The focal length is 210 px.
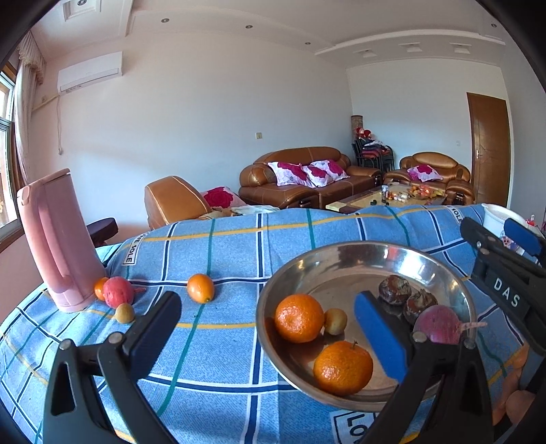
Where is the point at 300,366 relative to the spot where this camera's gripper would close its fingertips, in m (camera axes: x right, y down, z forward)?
(0.030, 0.082, 0.025)

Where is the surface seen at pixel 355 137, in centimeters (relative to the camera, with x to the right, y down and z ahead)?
(181.9, -198.8, 371.5)

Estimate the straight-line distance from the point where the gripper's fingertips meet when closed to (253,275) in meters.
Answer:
0.164

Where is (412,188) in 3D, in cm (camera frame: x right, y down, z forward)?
(139.5, -43.2, 161.3)

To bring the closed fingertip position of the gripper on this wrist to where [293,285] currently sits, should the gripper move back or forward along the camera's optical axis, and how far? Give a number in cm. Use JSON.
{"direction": "forward", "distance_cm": 11.5}

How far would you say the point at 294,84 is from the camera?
2.782 meters

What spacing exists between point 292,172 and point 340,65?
3314mm

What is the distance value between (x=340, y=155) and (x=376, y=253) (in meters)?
3.627

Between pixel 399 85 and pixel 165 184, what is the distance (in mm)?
4380

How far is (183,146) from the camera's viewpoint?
7.076ft

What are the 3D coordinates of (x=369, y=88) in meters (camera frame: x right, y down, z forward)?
(2.148, -3.045, 3.223)

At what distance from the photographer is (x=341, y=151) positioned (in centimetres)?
370.2

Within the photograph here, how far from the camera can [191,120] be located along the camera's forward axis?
2114 mm

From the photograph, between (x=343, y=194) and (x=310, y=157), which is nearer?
(x=343, y=194)

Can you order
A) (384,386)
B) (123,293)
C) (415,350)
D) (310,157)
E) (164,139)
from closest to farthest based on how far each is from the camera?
1. (415,350)
2. (384,386)
3. (123,293)
4. (164,139)
5. (310,157)

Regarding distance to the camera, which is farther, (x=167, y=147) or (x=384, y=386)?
(x=167, y=147)

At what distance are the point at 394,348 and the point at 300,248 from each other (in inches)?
9.33

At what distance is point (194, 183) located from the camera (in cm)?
234.6

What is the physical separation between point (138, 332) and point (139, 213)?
2.435m

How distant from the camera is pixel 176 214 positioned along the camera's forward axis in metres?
1.100

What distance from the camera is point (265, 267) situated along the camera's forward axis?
29.5 cm

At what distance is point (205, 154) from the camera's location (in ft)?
7.654

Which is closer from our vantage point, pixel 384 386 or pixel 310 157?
pixel 384 386

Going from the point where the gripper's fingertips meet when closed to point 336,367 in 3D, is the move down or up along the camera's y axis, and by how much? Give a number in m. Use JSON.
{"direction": "down", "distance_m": 0.058}

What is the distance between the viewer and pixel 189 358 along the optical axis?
0.173 metres

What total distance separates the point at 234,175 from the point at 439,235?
8.456 ft

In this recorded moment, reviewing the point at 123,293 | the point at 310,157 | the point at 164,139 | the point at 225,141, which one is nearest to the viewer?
the point at 123,293
